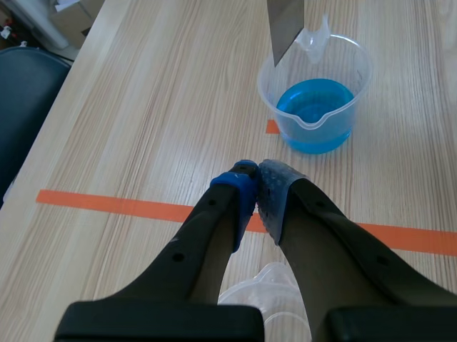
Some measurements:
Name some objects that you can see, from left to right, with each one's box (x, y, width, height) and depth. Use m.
dark blue chair: [0, 47, 70, 160]; 0.490 m
orange tape strip: [36, 190, 421, 66]; 0.237 m
cardboard box: [49, 0, 55, 48]; 1.807 m
clear plastic measuring cup: [258, 32, 114, 121]; 0.286 m
orange tape strip: [266, 120, 14, 14]; 0.327 m
blue liquid: [276, 79, 77, 74]; 0.299 m

